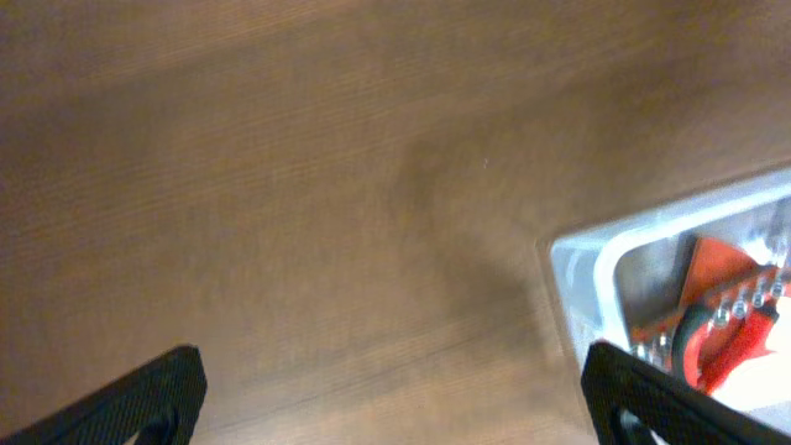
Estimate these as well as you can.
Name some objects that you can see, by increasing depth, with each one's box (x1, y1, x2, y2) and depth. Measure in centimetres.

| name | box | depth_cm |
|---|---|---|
| red handled tool | [698, 304, 779, 396] | 26.7 |
| orange plastic object | [679, 237, 759, 307] | 27.7 |
| clear plastic bin | [551, 169, 791, 433] | 28.9 |

